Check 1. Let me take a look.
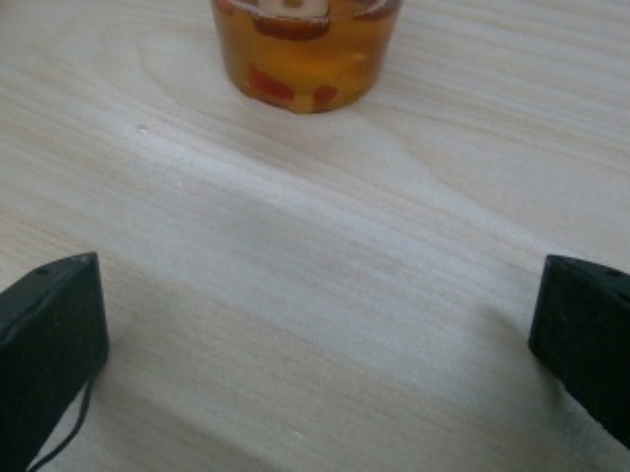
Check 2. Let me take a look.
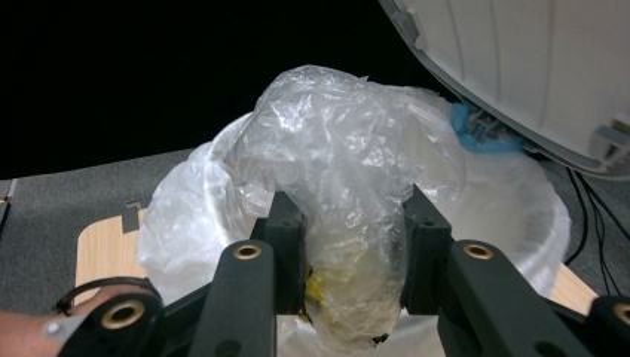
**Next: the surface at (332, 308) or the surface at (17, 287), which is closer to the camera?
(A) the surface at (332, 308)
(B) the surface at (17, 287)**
A

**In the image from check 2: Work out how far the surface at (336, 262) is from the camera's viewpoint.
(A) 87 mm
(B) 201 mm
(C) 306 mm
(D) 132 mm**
A

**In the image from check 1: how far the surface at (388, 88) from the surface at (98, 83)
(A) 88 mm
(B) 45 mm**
A

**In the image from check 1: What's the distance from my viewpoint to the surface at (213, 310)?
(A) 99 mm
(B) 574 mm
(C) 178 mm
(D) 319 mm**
A

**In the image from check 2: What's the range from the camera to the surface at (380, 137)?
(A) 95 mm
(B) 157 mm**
A

